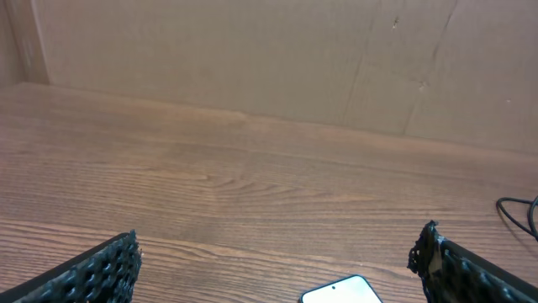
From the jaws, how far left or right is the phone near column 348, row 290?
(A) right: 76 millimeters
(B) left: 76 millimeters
A
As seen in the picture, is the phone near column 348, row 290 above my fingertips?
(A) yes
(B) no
B
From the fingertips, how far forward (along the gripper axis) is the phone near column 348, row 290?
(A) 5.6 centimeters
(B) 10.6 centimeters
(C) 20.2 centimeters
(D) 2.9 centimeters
B
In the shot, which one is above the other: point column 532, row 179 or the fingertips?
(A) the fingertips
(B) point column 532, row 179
B
